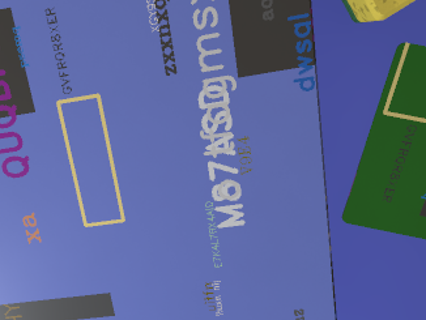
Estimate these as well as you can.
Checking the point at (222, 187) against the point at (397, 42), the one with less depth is the point at (222, 187).
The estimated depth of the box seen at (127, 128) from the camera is 17.4 cm.
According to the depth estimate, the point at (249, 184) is 18.0 cm from the camera.
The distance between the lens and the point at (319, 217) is 18.4 cm.
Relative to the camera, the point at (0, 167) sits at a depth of 17.5 cm.
